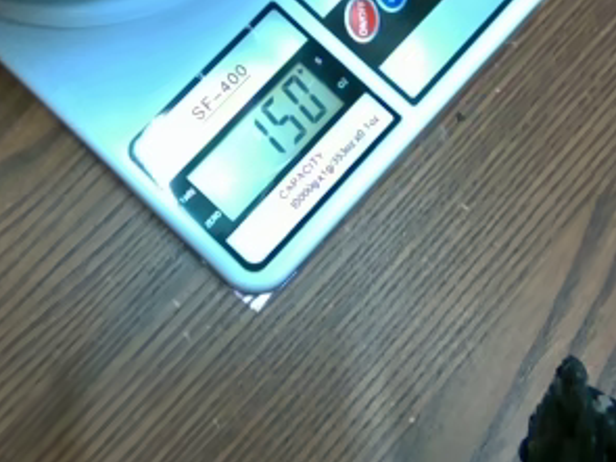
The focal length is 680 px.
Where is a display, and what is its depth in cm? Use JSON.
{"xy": [291, 113], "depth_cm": 21.3}
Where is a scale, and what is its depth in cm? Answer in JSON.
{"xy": [249, 78], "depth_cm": 21.4}
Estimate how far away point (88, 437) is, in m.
0.208
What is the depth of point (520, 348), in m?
0.208
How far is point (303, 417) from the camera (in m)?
0.207
